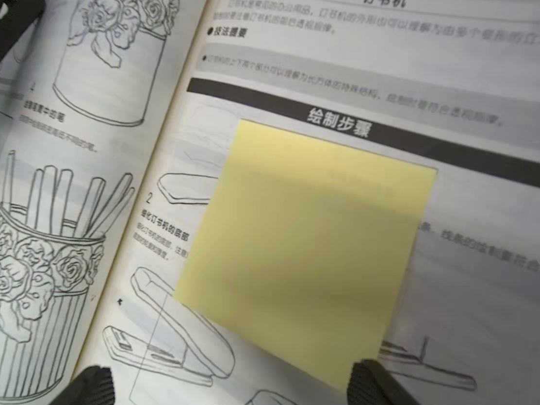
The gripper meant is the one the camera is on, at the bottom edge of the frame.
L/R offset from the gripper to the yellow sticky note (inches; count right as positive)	1.1
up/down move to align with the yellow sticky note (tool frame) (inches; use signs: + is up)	0.6
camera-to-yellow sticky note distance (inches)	5.1
